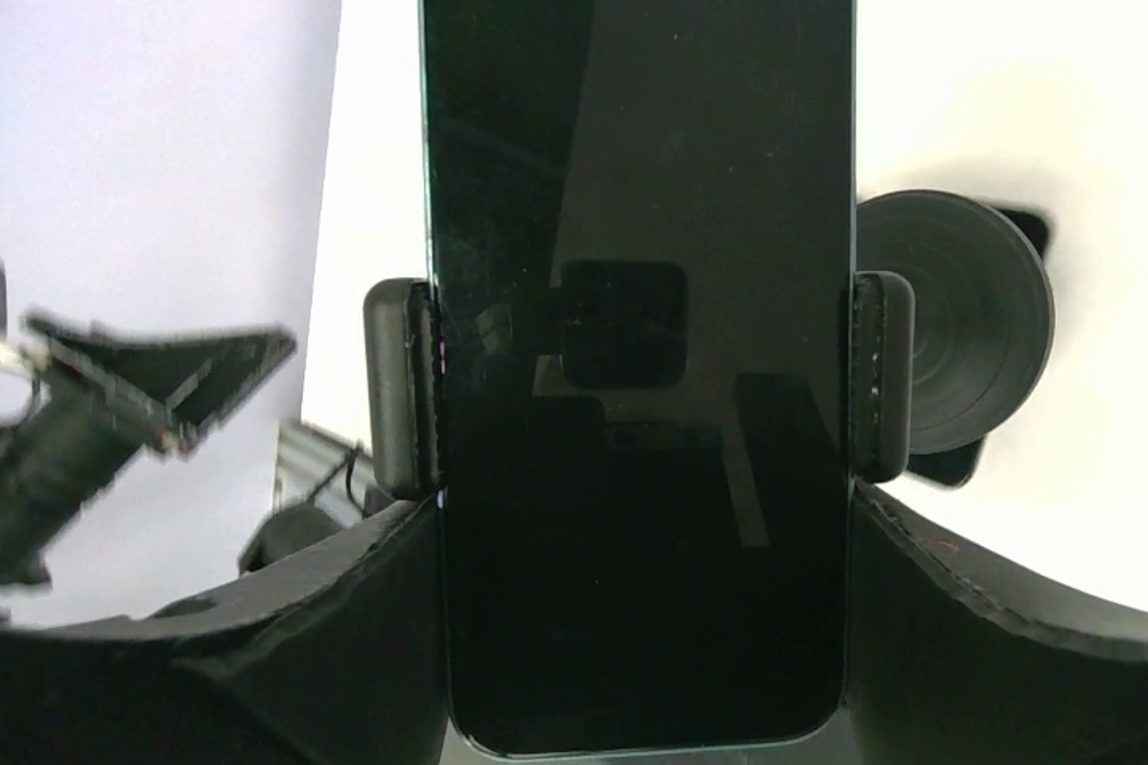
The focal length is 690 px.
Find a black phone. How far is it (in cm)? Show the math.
Position in the image: (640, 120)
Edge pixels: (444, 378), (847, 378)
Size in pixels = 847 - 444 = 403 px
Physical size: about 6.6 cm
Depth = focal length * physical size / size in pixels = 690 * 6.6 / 403 = 11.3 cm
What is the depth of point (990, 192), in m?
0.35
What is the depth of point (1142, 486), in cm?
31.5
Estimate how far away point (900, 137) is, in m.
0.38
